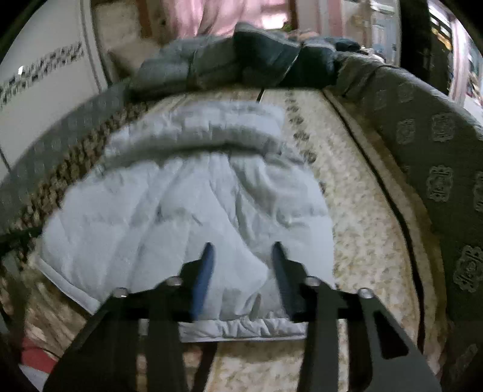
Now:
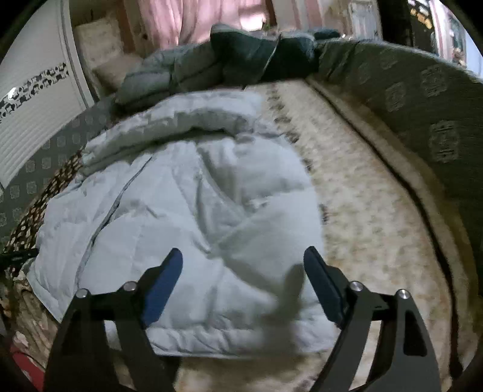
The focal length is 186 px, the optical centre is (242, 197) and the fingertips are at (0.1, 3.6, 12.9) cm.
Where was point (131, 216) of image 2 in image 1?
[177, 223]
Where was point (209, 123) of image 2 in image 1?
[242, 141]
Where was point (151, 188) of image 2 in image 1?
[194, 198]
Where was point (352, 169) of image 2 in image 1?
[358, 196]
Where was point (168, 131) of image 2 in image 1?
[202, 142]
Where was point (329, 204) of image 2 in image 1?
[337, 226]
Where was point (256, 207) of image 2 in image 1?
[288, 224]
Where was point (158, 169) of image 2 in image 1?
[197, 181]
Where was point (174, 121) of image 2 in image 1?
[209, 134]
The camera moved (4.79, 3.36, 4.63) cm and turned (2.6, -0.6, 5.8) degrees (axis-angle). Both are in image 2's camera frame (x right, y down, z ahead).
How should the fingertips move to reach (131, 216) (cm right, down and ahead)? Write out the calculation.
Match in image 1: (177, 223)
Lens distortion: too large to triangulate
Depth ~ 17.6 cm
Right of the camera ~ -12.1 cm
Down from the camera ~ 2.0 cm
Offset = (right, down, depth) - fingertips = (-12.1, 2.0, 17.6) - (0.1, 3.6, 12.9) = (-12.2, -1.6, 4.7) cm
Between the fingers? no
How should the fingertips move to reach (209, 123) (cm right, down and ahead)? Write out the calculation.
Match in image 1: (242, 141)
Lens distortion: too large to triangulate
Depth ~ 28.9 cm
Right of the camera ~ -5.5 cm
Down from the camera ~ -12.5 cm
Offset = (right, down, depth) - fingertips = (-5.5, -12.5, 28.9) - (0.1, 3.6, 12.9) = (-5.6, -16.1, 16.0) cm
Between the fingers? no
